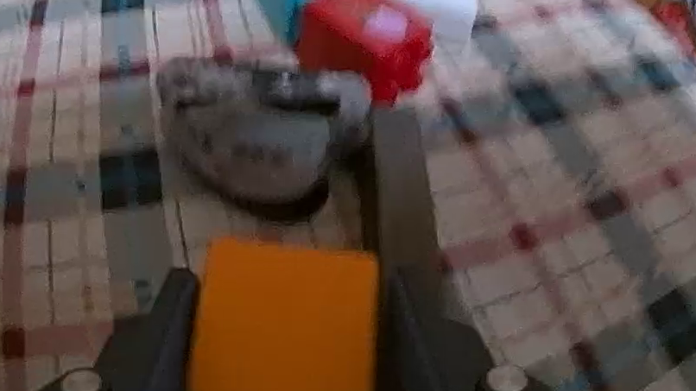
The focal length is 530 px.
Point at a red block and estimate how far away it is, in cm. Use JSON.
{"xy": [360, 28], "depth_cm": 18.2}
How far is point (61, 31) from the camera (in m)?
0.219
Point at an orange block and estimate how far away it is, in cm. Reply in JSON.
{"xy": [284, 344], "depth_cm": 10.3}
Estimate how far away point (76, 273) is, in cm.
15.0
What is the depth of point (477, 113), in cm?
20.2
